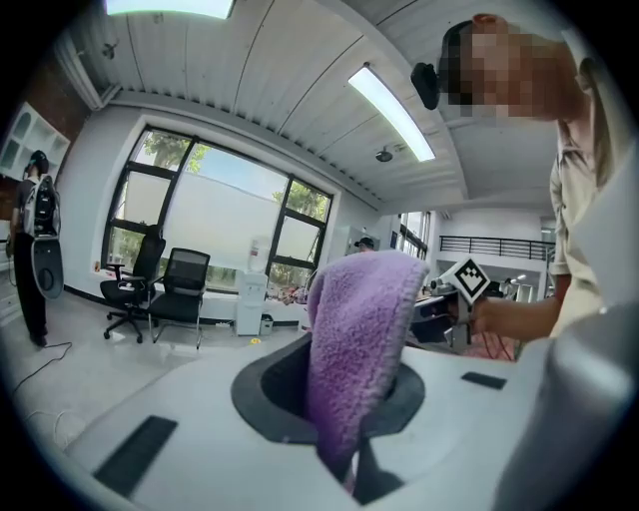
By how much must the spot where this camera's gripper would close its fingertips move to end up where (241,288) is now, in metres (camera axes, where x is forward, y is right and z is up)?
(1.658, -1.014, -0.354)

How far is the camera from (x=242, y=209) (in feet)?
7.205

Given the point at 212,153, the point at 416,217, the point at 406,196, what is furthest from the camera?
the point at 416,217

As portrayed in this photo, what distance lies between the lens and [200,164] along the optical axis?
1723mm

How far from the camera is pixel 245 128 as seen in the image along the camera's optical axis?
5.325 ft

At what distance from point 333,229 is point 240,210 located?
1.662 meters

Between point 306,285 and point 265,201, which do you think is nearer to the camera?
point 265,201

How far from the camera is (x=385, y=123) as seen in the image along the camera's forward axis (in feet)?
4.446

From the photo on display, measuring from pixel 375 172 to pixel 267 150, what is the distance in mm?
1856

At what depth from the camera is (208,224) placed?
193.1 cm

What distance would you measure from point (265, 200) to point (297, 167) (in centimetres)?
77.1

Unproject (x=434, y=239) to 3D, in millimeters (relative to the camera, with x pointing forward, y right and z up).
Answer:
(6025, 5350, 842)

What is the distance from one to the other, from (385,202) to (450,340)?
3.687 m

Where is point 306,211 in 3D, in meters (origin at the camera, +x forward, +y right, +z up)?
(2.810, -0.273, 0.884)

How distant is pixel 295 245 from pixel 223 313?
163.8 centimetres

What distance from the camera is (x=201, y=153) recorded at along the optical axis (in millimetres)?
1694

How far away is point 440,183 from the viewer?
203.2 cm

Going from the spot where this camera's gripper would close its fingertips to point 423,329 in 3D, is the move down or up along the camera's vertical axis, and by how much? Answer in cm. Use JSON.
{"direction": "down", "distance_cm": 7.9}

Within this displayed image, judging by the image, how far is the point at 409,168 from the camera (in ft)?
6.557

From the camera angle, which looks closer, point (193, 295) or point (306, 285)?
point (193, 295)

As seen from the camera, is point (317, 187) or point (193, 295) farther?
point (317, 187)

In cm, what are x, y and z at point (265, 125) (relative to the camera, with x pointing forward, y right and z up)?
(172.1, -81.1, 194.4)

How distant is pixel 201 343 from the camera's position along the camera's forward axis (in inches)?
50.51

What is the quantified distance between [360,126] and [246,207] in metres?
2.035

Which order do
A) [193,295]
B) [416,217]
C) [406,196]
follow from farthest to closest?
[416,217]
[406,196]
[193,295]

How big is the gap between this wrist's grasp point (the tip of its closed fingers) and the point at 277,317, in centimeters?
247.5

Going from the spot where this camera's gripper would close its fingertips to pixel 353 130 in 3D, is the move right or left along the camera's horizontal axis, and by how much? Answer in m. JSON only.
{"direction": "right", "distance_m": 0.434}
